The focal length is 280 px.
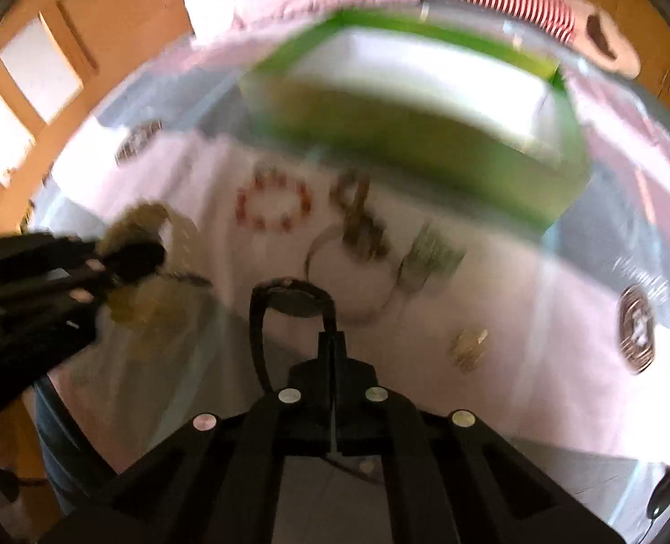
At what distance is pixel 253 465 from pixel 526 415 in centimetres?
17.3

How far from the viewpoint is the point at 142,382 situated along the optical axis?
164 millimetres

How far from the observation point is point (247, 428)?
0.200ft

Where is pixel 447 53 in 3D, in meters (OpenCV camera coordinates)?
(0.134, -0.259, 0.233)

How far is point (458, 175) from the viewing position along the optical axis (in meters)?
0.177

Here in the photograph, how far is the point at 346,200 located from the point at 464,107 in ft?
0.588

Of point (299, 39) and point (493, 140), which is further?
point (299, 39)

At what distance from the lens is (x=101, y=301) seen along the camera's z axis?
81 mm

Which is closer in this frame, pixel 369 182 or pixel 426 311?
pixel 426 311

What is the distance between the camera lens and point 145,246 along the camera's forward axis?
0.114 metres

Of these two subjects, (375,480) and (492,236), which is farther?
(492,236)

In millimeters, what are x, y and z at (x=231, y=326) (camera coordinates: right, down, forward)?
(-69, 37, 175)

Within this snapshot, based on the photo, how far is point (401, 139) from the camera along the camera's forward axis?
175mm

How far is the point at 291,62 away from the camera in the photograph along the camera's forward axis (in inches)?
8.89

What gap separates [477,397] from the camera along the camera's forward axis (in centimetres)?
14.2

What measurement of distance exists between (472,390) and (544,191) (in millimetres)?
138

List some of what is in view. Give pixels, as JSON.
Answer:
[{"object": "thin metal bangle", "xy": [350, 278]}, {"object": "black watch", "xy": [291, 301]}]

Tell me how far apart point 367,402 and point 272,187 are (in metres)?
0.186
